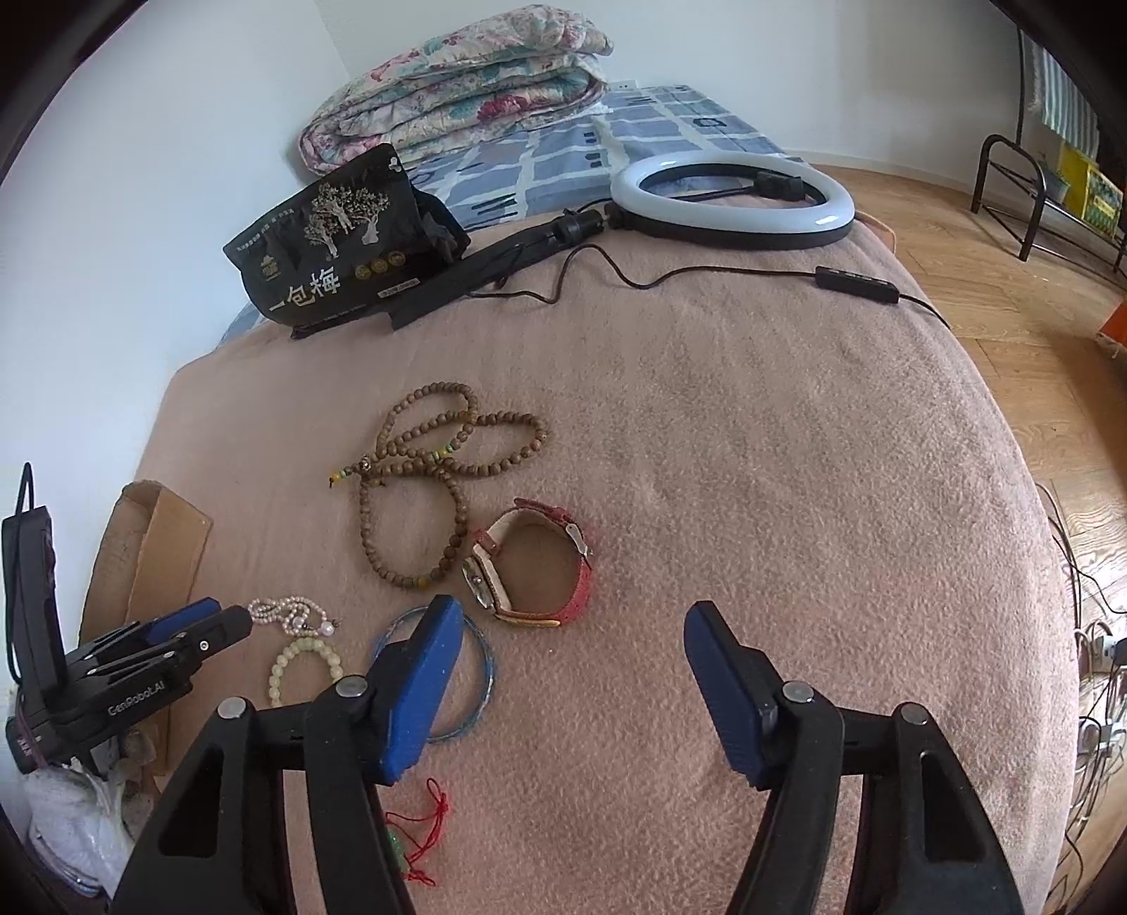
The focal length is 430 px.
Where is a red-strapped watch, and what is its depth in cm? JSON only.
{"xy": [479, 570], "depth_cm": 19.8}
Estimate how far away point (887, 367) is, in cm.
21.3
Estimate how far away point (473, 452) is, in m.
0.254
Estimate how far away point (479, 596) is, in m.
0.200
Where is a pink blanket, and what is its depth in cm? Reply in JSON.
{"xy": [796, 455], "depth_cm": 20.2}
